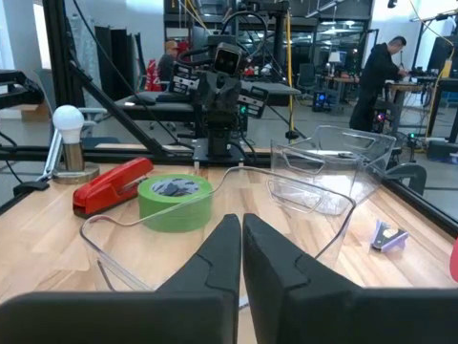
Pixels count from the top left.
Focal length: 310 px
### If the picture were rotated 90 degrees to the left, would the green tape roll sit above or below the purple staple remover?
below

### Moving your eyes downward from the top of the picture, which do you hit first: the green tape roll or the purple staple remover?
the green tape roll

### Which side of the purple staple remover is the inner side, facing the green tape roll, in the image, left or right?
left

